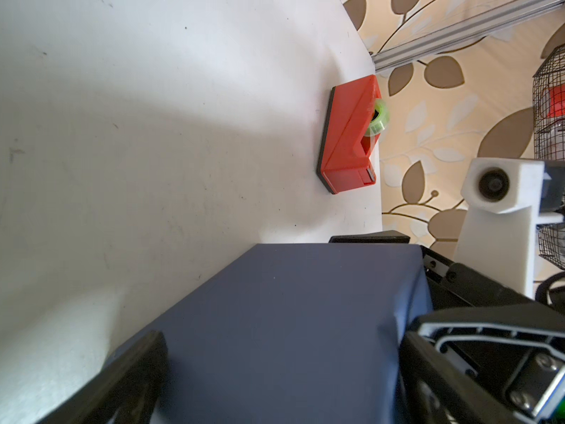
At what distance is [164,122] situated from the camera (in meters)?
0.148

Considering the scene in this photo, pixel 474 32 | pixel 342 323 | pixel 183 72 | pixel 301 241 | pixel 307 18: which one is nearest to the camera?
pixel 342 323

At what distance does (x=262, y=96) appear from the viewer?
232 mm

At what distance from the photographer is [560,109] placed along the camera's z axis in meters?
0.470

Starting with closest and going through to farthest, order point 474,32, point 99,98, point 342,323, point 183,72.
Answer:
point 342,323 < point 99,98 < point 183,72 < point 474,32

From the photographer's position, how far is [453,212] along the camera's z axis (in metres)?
0.615

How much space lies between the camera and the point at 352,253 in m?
0.158

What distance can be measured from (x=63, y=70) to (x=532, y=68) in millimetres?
809

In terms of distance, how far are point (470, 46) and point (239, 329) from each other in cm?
79.7

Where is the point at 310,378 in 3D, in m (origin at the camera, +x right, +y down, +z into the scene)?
(0.010, 0.052, 0.079)

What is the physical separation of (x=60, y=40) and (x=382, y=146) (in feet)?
2.368

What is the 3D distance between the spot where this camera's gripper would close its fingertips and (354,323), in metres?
0.031

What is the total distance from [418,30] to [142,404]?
0.785 meters

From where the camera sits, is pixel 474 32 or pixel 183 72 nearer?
pixel 183 72

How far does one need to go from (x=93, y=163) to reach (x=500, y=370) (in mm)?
236

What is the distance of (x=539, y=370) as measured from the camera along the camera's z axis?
11.9 cm

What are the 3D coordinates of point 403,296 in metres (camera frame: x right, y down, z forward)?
(0.057, 0.037, 0.110)

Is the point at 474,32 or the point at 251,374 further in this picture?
the point at 474,32

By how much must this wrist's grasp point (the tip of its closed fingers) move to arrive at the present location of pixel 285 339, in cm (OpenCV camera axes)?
(0.1, -0.2, 0.4)

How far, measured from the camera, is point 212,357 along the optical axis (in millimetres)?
98

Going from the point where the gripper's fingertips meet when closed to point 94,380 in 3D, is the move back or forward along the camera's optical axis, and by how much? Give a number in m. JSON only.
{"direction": "back", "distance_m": 0.025}

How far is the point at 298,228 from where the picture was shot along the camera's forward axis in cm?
28.0

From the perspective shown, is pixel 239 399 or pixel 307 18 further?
pixel 307 18

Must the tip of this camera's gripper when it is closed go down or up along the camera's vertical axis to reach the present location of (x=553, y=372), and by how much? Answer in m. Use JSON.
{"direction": "down", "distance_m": 0.023}

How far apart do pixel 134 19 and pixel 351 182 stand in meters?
0.269

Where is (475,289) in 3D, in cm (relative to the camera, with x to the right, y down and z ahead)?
(13.2, 4.9, 16.0)

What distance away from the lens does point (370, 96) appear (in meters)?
0.325
